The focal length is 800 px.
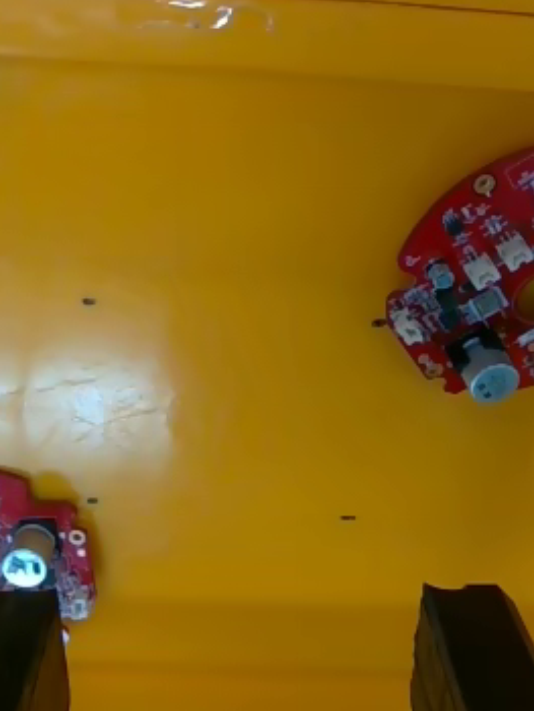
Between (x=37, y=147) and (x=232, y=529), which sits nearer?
(x=37, y=147)

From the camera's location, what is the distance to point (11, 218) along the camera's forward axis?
0.781ft

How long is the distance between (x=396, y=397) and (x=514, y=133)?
9.9cm

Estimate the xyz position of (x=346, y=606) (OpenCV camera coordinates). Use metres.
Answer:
(0.032, 0.100, 0.341)

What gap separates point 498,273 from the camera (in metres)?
0.239

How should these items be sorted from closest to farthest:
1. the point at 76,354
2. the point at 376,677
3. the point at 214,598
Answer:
the point at 76,354 < the point at 214,598 < the point at 376,677

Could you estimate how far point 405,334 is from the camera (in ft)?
0.821

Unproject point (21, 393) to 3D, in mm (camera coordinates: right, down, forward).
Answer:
(-84, 12, 275)

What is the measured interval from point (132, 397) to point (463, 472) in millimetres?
124

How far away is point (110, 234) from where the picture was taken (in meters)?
0.243

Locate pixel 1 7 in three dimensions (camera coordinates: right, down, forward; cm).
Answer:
(-5.2, -6.7, 14.5)

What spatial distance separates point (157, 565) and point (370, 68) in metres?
0.227

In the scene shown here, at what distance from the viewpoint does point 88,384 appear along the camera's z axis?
0.274 m

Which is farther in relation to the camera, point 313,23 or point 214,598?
point 214,598

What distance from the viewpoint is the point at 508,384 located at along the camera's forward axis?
0.252 m

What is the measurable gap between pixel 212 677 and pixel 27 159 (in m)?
0.237

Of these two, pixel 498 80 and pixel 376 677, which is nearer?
pixel 498 80

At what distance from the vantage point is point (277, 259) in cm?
25.0

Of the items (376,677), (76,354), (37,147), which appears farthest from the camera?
(376,677)

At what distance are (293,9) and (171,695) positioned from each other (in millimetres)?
293

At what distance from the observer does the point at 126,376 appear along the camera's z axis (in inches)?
10.72

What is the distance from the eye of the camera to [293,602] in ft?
1.108
